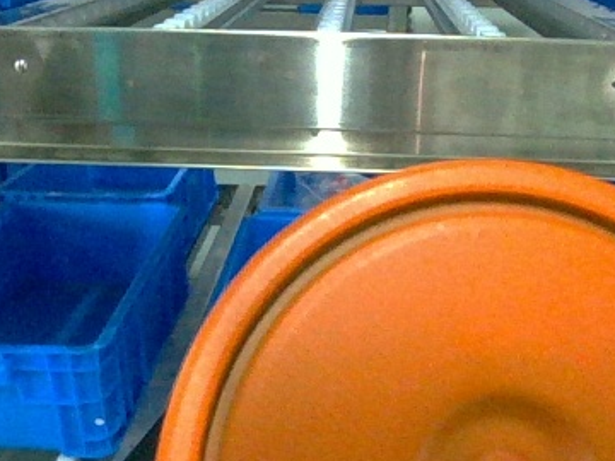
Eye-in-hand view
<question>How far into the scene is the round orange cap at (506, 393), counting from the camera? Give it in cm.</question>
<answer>Estimated at 13.6cm.</answer>
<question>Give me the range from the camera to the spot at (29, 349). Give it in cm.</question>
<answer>About 79.8cm from the camera.</answer>
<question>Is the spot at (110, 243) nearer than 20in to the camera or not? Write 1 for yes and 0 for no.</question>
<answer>0</answer>
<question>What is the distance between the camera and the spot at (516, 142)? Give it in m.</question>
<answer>Somewhere near 0.483m.</answer>
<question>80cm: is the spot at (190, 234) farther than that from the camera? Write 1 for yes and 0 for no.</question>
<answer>1</answer>
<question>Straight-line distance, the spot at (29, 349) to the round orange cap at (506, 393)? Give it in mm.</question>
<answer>Roughly 757mm.</answer>
